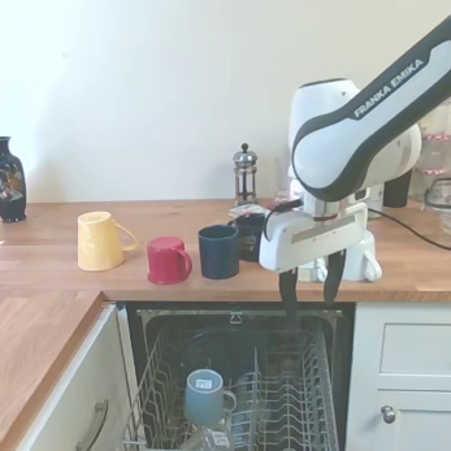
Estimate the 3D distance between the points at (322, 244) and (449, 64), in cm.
33.9
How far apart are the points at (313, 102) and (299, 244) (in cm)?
19.9
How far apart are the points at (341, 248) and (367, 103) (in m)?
0.319
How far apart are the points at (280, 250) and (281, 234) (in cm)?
2.3
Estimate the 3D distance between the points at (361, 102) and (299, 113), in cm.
15.8
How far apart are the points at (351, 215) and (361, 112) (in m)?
0.277
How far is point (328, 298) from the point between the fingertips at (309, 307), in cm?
4.1
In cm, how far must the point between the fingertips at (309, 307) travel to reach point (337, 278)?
6.4
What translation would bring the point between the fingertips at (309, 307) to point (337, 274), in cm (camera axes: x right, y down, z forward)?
4.3, -5.3, -0.4
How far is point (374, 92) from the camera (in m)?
0.537
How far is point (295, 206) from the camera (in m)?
0.742
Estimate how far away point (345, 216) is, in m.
0.796
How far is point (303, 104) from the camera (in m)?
0.693
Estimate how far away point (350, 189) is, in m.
0.594
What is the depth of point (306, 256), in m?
0.768
